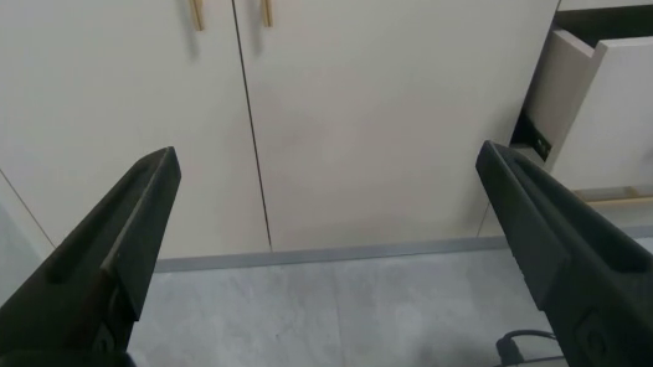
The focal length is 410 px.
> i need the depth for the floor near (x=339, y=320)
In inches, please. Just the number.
30.6
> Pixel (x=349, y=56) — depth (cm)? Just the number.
51.8
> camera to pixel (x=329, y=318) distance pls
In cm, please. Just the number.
78.1
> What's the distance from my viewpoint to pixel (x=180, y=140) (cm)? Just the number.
57.2
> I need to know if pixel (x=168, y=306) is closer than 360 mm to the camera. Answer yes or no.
No
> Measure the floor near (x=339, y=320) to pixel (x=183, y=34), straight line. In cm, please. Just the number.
57.2
